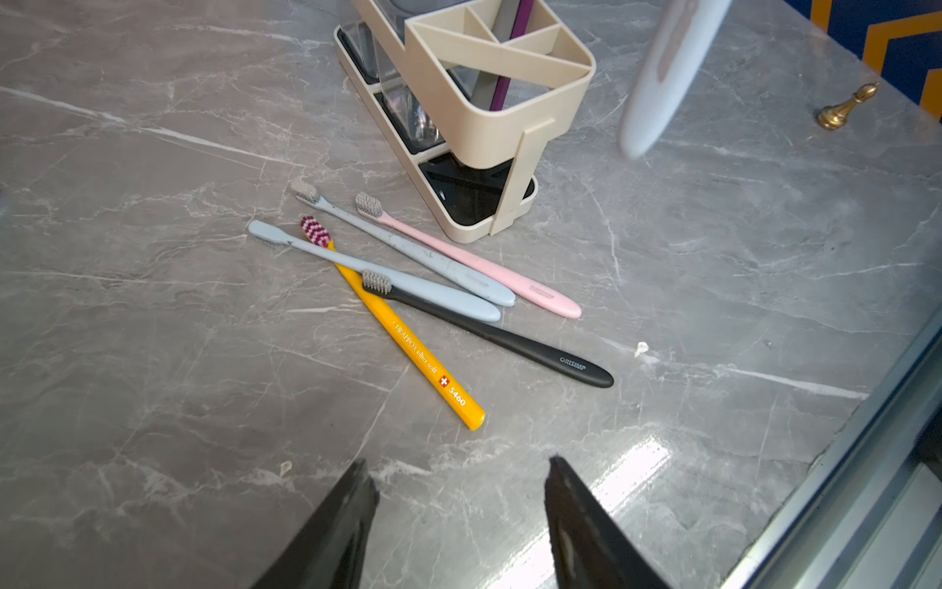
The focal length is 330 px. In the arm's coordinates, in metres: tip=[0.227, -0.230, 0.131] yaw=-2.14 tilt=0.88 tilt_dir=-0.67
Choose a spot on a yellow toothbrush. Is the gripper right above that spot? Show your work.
Yellow toothbrush: pixel (423, 359)
Spot straight below the gripper: (439, 457)
Gap right in the picture ≈ -0.013 m
Gap up in the picture ≈ 0.055 m
Picture right, in the arm's axes = (cos(yaw), sin(yaw)) = (cos(-2.14), sin(-2.14)) = (-0.539, -0.842)
Picture up, in the arm's axes = (-sin(yaw), cos(yaw)) = (0.842, -0.539)
Move = gap right × picture right + gap up × picture up = -0.013 × (-0.539, -0.842) + 0.055 × (0.842, -0.539) = (0.053, -0.019) m
Target = tip + move = (0.227, -0.230) + (0.053, -0.019) = (0.280, -0.249) m
Distance to move = √(0.053² + (-0.019)²) = 0.056 m
Lined up (within 0.02 m)? 0.056 ≥ 0.02, so no
